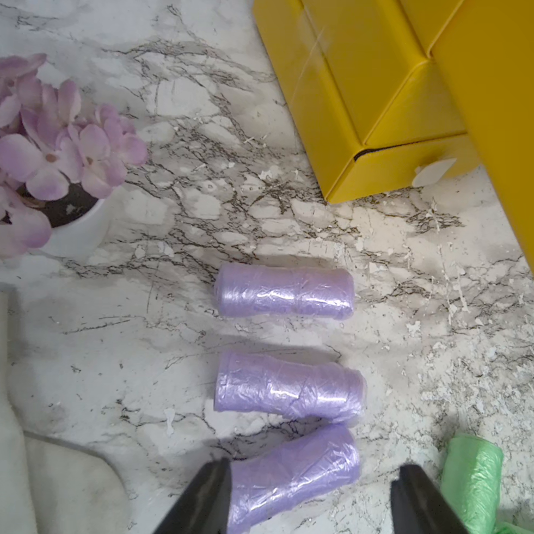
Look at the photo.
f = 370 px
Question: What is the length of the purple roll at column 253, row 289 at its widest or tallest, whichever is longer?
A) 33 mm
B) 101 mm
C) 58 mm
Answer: B) 101 mm

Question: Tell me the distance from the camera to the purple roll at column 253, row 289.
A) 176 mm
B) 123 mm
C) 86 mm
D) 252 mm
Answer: D) 252 mm

